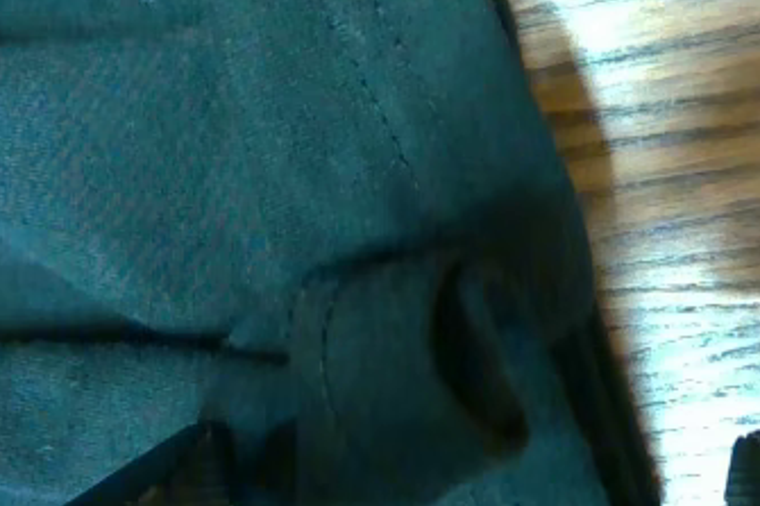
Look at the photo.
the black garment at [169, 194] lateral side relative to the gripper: left
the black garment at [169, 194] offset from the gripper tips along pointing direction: 1.8 in
